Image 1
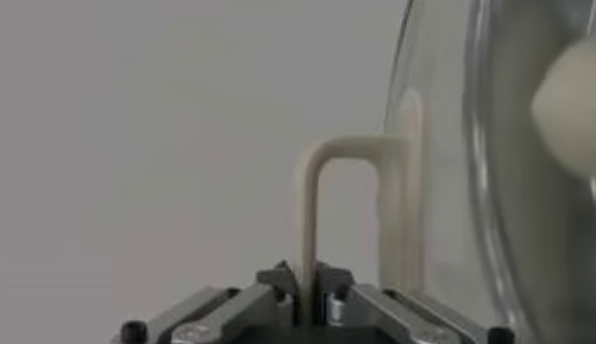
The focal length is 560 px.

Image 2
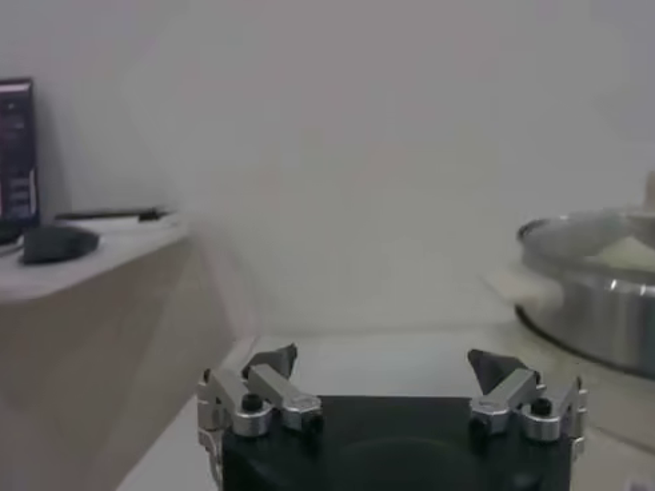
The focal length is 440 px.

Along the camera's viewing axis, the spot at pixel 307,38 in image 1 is 536 millimeters out.
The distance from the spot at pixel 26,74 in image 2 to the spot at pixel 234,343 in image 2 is 578 millimeters.
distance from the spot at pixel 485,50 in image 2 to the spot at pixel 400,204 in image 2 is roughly 268 millimeters
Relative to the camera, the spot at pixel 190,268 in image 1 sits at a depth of 538 millimeters.
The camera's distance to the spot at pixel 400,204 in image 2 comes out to 718 millimeters.
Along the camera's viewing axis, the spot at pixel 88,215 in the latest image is 748 millimeters out.
